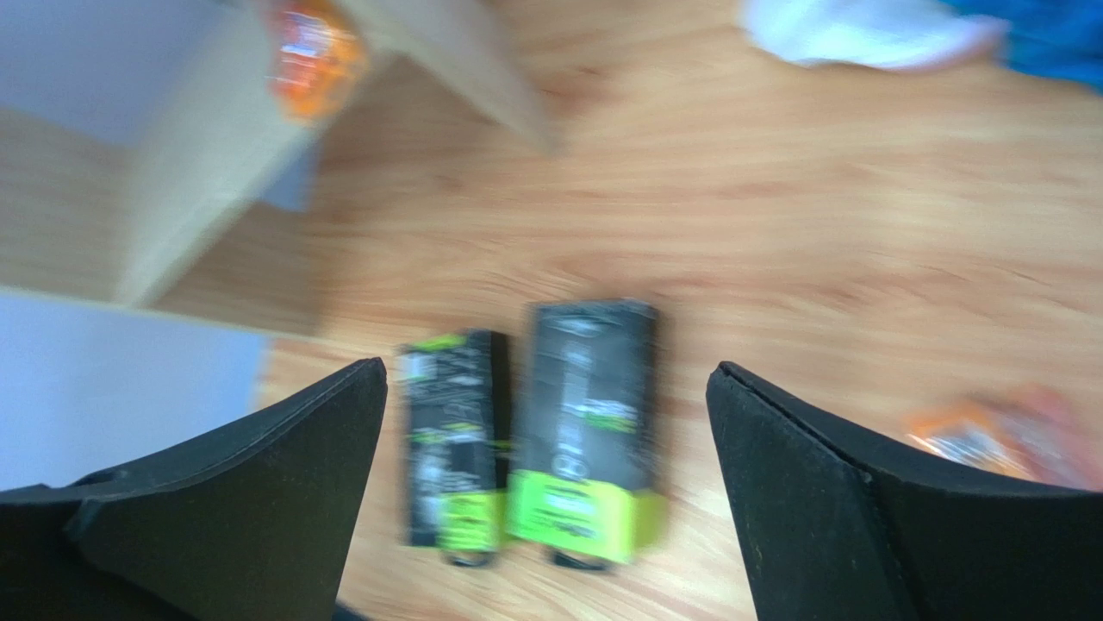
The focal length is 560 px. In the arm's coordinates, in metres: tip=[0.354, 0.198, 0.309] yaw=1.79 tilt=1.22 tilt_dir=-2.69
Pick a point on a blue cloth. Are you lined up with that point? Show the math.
Blue cloth: at (1055, 44)
Spot straight below the gripper: (773, 427)
Gap right in the picture ≈ 0.183 m
Gap up in the picture ≈ 0.205 m
Picture right, in the arm's axes = (cos(yaw), sin(yaw)) = (cos(1.79), sin(1.79)) = (-0.217, 0.976)
Picture up, in the arm's axes = (-sin(yaw), cos(yaw)) = (-0.976, -0.217)
Move = gap right × picture right + gap up × picture up = 0.183 × (-0.217, 0.976) + 0.205 × (-0.976, -0.217) = (-0.240, 0.134) m
New position = tip + move = (0.354, 0.198) + (-0.240, 0.134) = (0.114, 0.332) m
Length of the move = √((-0.240)² + 0.134²) = 0.275 m
Lined up (within 0.02 m)? 0.275 ≥ 0.02, so no
